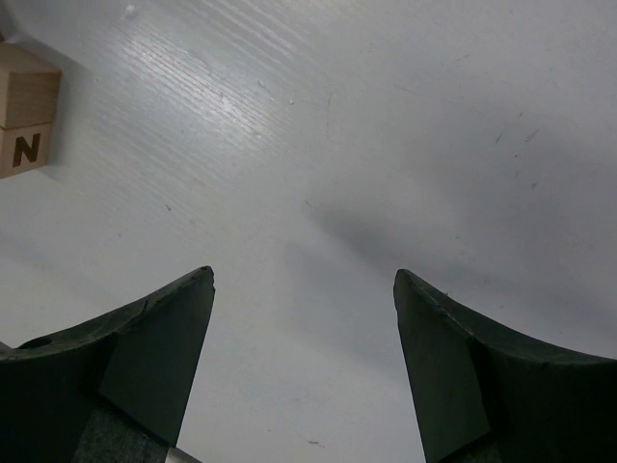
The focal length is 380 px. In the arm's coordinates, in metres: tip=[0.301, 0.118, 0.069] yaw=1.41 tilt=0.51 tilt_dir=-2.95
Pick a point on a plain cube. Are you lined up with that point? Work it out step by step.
Plain cube: at (29, 79)
Going straight down, the gripper lands at: (328, 221)
Error right in the image ~ -0.143 m
Error up in the image ~ 0.072 m
Image right, in the arm's axes = (cos(yaw), sin(yaw)) = (cos(1.41), sin(1.41)) = (0.160, 0.987)
Image up, in the arm's axes = (-sin(yaw), cos(yaw)) = (-0.987, 0.160)
Move = error right * image right + error up * image up = -0.143 * (0.160, 0.987) + 0.072 * (-0.987, 0.160) = (-0.094, -0.130) m
New position = tip + move = (0.301, 0.118) + (-0.094, -0.130) = (0.207, -0.012) m
Distance to move = sqrt((-0.094)**2 + (-0.130)**2) = 0.160 m
Lined up (within 0.02 m)? 0.160 >= 0.02, so no
